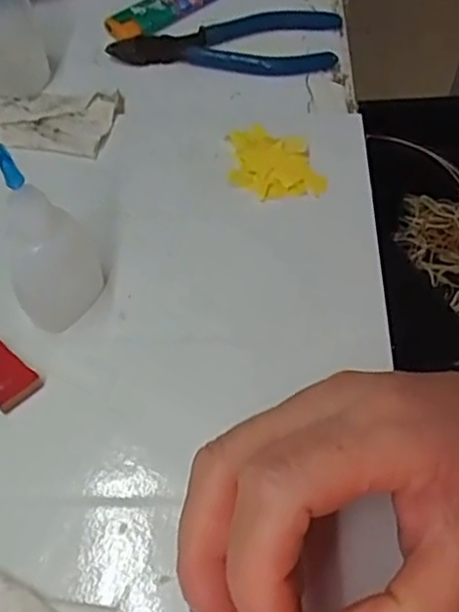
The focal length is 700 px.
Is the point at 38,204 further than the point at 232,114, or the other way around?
the point at 232,114

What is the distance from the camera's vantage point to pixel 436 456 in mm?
191

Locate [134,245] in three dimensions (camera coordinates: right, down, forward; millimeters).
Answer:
(-43, -27, 319)

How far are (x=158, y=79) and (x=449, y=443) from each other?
274 millimetres

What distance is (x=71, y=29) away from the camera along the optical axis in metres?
0.408

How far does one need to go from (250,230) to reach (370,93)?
1.838 m

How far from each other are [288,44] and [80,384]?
24.1cm

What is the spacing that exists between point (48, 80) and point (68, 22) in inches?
1.67

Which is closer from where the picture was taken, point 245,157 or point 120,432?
point 120,432

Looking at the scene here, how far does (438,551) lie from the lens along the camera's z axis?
0.639 ft

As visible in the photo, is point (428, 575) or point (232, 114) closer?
point (428, 575)

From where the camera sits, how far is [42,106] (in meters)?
0.363

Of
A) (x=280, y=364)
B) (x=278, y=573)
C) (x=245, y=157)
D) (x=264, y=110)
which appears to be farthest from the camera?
(x=264, y=110)

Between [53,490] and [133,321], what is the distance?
0.246ft

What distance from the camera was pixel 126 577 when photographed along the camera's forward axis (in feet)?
0.795

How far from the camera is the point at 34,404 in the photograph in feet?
0.909

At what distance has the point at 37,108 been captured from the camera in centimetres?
36.1

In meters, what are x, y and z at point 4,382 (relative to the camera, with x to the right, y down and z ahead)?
(-0.086, 0.029, 0.278)

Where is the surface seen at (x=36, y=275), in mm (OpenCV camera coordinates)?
(-74, -12, 274)

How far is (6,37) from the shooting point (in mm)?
371

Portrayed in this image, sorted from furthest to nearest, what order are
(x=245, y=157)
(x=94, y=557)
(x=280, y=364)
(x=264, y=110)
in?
1. (x=264, y=110)
2. (x=245, y=157)
3. (x=280, y=364)
4. (x=94, y=557)

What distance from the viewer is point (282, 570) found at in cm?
17.5

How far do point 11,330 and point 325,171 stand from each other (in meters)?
0.160
